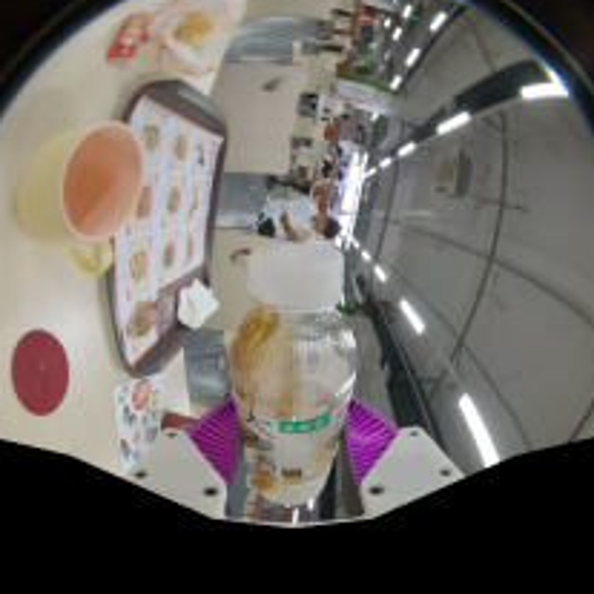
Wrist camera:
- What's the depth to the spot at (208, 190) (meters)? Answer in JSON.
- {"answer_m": 0.433}
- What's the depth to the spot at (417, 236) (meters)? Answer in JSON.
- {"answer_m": 5.470}
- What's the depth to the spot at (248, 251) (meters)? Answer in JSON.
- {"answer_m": 0.669}
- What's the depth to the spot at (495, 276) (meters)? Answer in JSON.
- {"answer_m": 2.841}
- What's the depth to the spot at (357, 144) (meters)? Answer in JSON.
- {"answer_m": 6.399}
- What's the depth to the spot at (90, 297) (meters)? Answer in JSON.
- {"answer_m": 0.207}
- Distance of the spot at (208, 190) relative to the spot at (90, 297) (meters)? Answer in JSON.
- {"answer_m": 0.310}
